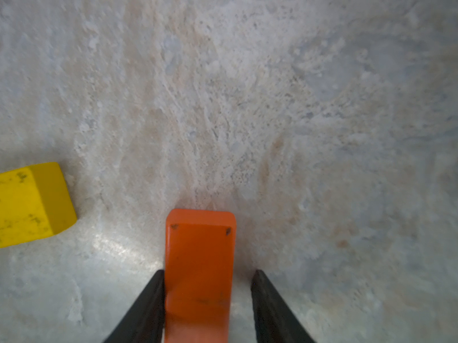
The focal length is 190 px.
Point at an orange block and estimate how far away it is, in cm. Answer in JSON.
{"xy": [201, 232], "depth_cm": 7.7}
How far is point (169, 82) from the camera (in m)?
0.086
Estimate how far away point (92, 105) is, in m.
0.089
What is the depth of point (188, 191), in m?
0.093
